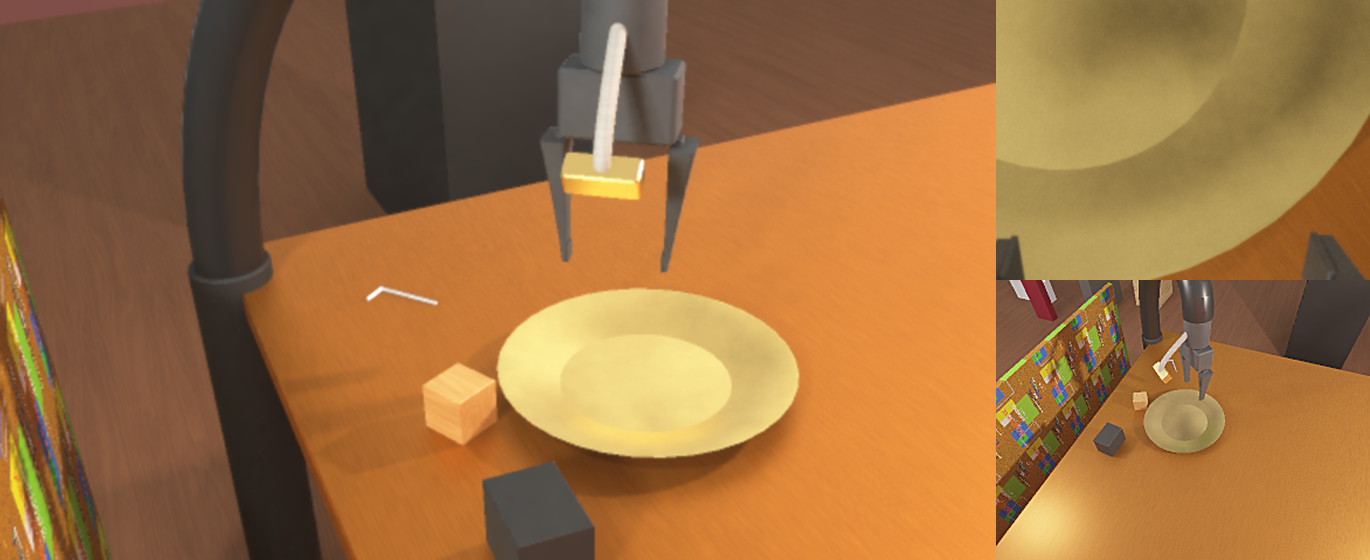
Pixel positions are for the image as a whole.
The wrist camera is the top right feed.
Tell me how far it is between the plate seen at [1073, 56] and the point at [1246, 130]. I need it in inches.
approximately 3.1 inches
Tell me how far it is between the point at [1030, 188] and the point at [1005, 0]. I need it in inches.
approximately 3.3 inches
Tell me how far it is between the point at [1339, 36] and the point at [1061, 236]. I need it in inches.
approximately 5.7 inches
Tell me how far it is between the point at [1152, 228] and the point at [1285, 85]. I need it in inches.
approximately 3.4 inches
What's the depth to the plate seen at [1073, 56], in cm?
approximately 20.7 centimeters
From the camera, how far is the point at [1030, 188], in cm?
approximately 22.9 centimeters
